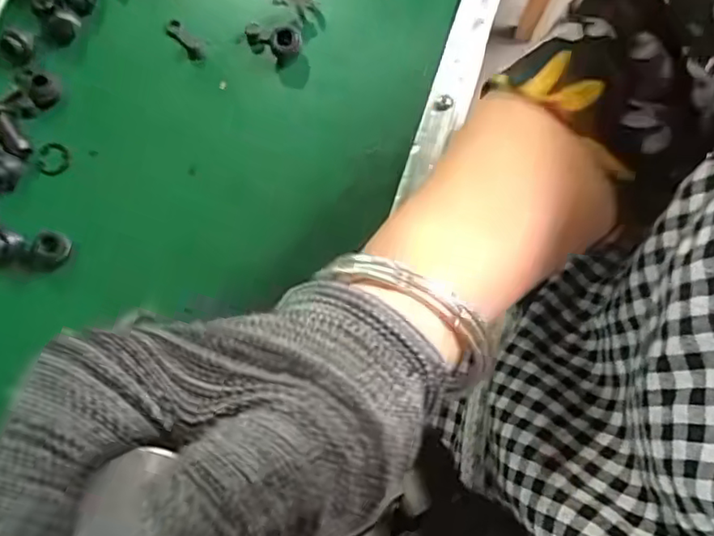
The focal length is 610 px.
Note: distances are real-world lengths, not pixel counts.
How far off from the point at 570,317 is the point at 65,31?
31.7 centimetres

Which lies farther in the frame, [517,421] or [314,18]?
[314,18]

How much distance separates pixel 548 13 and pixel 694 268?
1.04m

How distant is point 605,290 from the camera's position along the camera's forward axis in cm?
28.1

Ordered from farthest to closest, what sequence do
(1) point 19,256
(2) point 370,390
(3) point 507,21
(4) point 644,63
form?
(3) point 507,21, (1) point 19,256, (4) point 644,63, (2) point 370,390

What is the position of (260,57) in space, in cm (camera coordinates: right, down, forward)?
(-5.6, -12.1, 35.3)

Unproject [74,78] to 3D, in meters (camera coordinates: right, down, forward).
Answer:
(-0.161, -0.108, 0.349)

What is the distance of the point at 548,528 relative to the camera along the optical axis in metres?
0.20

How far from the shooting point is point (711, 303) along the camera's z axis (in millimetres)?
165

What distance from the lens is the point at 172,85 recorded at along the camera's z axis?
351 millimetres

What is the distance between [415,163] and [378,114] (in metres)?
0.04

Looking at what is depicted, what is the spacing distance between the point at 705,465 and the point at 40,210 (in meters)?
0.33

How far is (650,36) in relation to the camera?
0.728 feet

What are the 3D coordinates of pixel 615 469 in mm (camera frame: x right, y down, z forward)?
(92, 71, 216)

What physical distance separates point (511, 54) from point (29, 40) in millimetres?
963

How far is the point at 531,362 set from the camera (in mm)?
264

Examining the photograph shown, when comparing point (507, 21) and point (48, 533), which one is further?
point (507, 21)

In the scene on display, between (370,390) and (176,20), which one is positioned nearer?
(370,390)

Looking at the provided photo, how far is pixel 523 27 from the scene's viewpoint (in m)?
1.12

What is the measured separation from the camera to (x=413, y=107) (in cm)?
34.0

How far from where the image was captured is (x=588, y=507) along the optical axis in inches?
7.90

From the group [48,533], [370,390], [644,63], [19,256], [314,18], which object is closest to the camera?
[48,533]

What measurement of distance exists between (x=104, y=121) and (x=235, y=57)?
8.3 centimetres
